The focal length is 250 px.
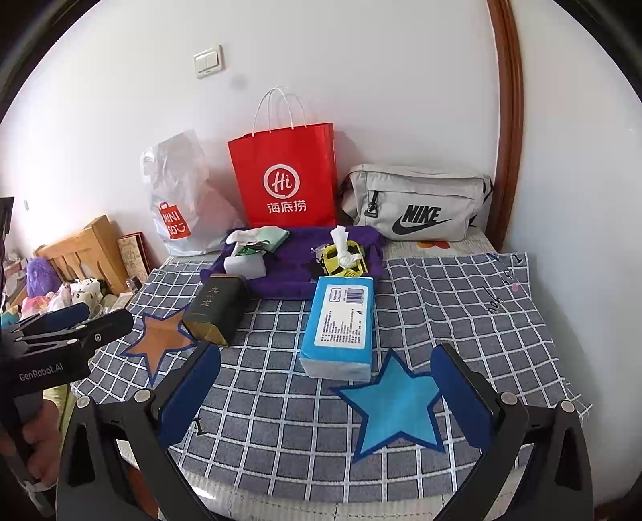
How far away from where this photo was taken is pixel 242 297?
1.387 feet

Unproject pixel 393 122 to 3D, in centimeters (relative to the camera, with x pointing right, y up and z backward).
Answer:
(17.3, 38.6, -53.5)

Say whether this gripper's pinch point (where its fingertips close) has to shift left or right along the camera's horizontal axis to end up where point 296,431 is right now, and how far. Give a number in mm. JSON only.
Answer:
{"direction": "left", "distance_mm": 38}

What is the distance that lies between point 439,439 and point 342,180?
615mm

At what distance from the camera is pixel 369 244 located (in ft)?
1.715

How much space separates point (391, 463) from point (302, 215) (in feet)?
1.747

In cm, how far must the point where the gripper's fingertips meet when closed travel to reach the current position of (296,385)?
22.8

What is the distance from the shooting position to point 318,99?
513 millimetres

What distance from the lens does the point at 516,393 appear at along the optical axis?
245 mm

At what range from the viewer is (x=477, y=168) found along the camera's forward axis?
575mm

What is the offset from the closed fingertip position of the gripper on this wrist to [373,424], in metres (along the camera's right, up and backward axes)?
(0.057, -0.152, -0.132)

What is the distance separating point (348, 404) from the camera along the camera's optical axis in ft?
0.944

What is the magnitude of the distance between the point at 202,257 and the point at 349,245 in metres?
0.394

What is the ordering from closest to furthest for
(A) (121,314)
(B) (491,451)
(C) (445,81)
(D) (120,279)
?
(B) (491,451)
(A) (121,314)
(C) (445,81)
(D) (120,279)

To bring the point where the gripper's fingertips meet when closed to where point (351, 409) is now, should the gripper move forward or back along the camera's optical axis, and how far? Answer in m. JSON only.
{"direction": "forward", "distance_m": 0.153}

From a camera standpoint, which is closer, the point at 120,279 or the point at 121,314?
the point at 121,314

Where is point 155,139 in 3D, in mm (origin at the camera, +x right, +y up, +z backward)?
(-545, 428, -565)

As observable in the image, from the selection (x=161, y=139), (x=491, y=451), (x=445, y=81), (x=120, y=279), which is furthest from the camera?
(x=120, y=279)

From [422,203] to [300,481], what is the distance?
0.562 metres

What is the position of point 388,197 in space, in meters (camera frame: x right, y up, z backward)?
(0.141, 0.170, -0.529)

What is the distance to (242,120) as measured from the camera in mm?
548

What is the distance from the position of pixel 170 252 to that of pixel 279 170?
40.2 centimetres

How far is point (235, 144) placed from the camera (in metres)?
0.485

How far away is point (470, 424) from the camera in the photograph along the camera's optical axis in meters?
0.066

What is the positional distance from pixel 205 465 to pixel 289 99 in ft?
2.474

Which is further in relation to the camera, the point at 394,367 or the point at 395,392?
the point at 394,367
